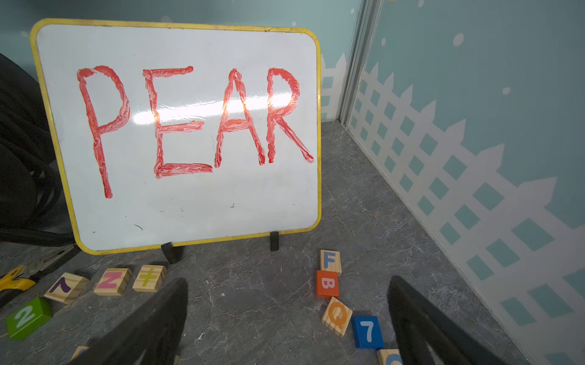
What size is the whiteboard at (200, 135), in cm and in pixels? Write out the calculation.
Real span ≈ 36.1 cm
Opposite edges: (52, 136), (320, 135)
Span in pixels = √((320 − 52)² + (136 − 135)²) = 268 px
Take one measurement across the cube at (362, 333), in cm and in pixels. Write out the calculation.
Real span ≈ 3.5 cm
Opposite edges: (353, 335), (380, 330)
Span in pixels = √((380 − 353)² + (335 − 330)²) = 27 px
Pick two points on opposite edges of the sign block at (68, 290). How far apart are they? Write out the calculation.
Real span ≈ 3.5 cm
Opposite edges: (57, 280), (76, 297)
Span in pixels = √((76 − 57)² + (297 − 280)²) = 25 px
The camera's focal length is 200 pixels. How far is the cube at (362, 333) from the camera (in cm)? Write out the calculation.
Depth = focal length × real span ÷ span in pixels = 200 × 3.5 ÷ 27 = 25.9 cm
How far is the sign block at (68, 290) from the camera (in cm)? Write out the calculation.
Depth = focal length × real span ÷ span in pixels = 200 × 3.5 ÷ 25 = 28.0 cm
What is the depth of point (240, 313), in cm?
27.1
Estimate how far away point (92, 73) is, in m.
0.261
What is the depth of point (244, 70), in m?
0.290
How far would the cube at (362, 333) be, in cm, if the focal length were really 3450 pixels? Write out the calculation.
Depth = focal length × real span ÷ span in pixels = 3450 × 3.5 ÷ 27 = 447.2 cm
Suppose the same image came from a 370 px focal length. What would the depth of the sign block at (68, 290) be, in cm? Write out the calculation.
Depth = focal length × real span ÷ span in pixels = 370 × 3.5 ÷ 25 = 51.8 cm
